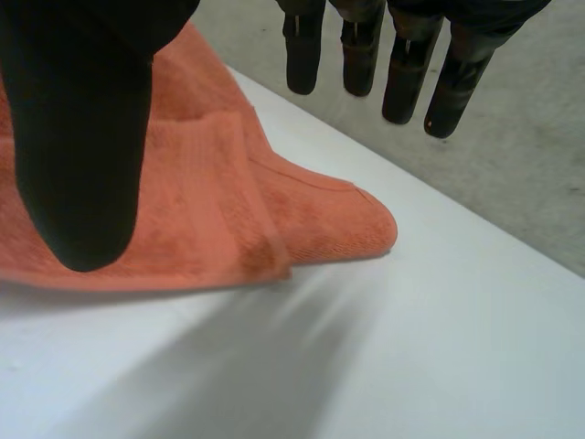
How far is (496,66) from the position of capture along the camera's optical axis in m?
0.547

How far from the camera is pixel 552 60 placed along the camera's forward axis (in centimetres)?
51.2

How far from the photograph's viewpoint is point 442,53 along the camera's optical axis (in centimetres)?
57.6

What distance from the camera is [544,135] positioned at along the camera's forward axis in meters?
0.541

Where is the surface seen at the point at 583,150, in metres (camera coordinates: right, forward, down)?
(0.431, 0.522, -0.097)

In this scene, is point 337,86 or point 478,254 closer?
point 478,254

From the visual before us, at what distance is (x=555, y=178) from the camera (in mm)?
549

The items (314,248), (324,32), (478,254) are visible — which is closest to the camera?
(314,248)

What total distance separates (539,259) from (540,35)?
13.02 inches

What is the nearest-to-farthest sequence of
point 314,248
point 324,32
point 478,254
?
point 314,248 < point 478,254 < point 324,32

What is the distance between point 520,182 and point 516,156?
0.042 metres

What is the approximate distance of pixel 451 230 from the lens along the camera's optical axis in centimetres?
52.9

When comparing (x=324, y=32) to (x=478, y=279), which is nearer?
(x=478, y=279)

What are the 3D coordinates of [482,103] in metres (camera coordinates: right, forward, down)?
(0.308, 0.570, -0.180)

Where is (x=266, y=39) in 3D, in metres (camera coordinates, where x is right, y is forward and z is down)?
(-0.047, 0.730, -0.360)

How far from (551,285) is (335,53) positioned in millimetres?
520

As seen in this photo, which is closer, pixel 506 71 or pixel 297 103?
pixel 506 71

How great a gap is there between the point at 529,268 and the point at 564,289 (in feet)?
0.173

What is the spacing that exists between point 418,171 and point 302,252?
0.371 m

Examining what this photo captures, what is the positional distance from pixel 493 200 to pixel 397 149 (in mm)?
183

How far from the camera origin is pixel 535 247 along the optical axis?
588mm

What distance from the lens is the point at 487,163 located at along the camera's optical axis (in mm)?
590

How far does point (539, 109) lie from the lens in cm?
53.5
